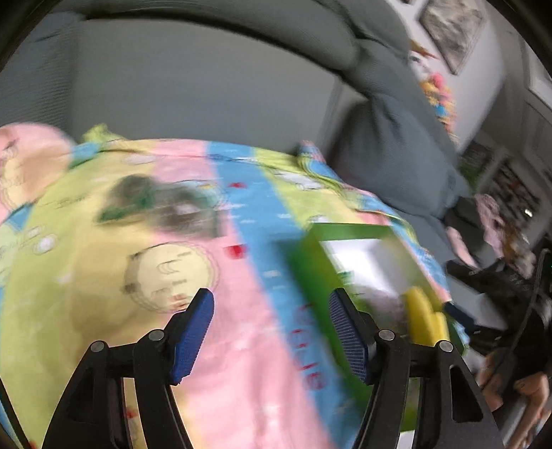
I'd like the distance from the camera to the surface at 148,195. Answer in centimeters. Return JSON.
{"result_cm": 23.7}
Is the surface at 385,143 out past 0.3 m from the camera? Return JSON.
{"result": true}
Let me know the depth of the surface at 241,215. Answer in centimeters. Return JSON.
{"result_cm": 34.8}
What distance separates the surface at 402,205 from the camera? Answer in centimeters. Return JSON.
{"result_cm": 73.6}
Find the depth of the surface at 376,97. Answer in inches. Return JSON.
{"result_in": 21.4}
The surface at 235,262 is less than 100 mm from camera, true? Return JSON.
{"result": false}
